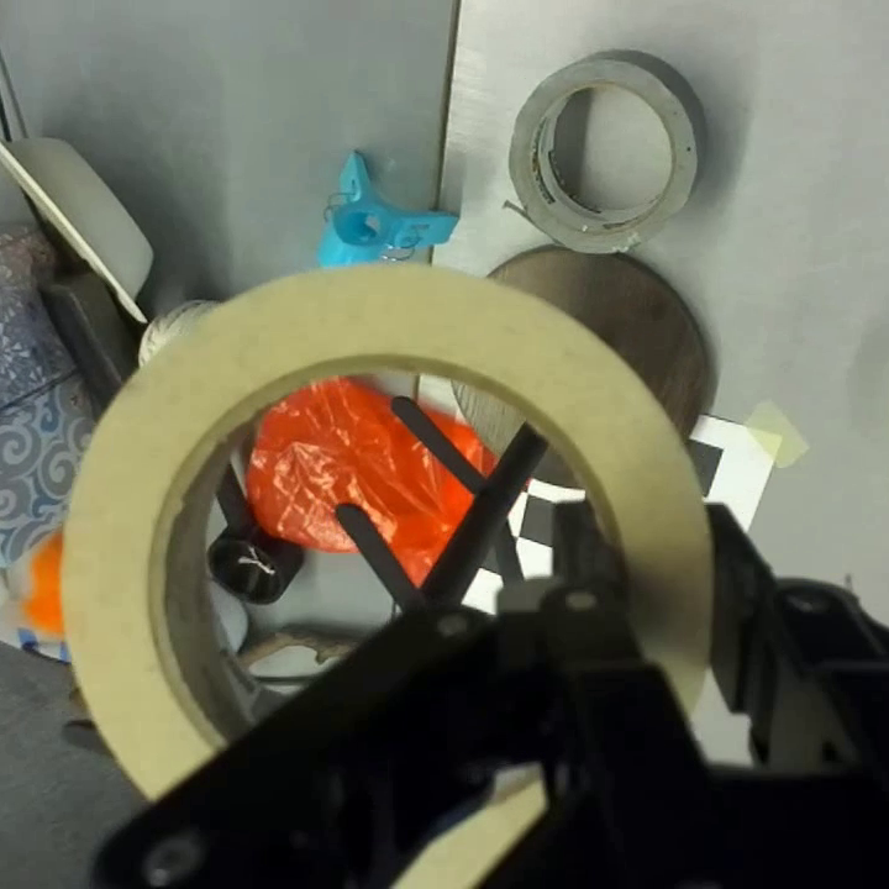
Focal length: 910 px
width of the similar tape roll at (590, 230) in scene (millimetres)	103
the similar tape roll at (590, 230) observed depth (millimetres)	515
